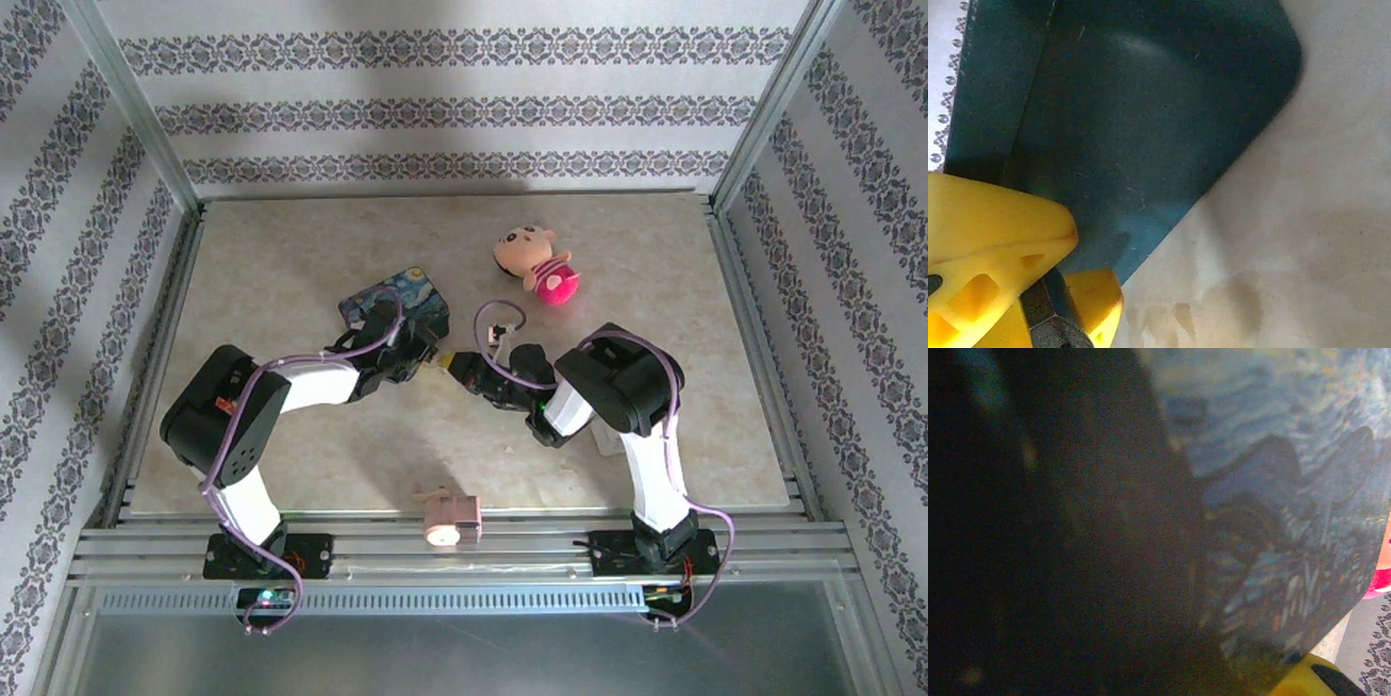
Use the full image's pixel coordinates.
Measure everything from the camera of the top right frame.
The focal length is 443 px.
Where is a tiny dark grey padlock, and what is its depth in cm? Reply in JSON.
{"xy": [1061, 346], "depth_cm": 10.8}
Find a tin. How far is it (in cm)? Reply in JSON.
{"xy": [1124, 101], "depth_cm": 10.2}
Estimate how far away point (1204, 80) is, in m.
0.10
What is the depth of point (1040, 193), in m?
0.12
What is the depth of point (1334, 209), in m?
0.09
